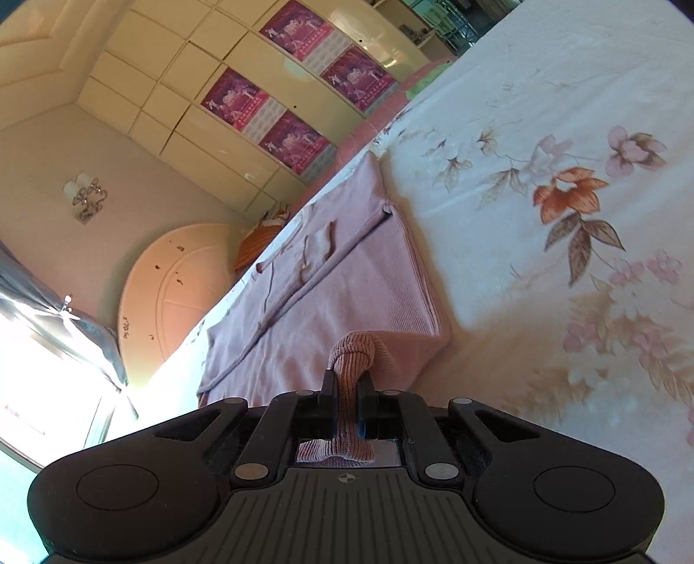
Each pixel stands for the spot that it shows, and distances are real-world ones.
pixel <553, 64> / pixel <579, 142> distance: 0.17 metres
pixel <328, 85> / pixel <240, 273> distance: 1.58 metres
pixel <124, 138> / pixel <157, 507> distance: 3.10 metres
which nearer pixel <579, 142> or pixel <157, 507>: Pixel <157, 507>
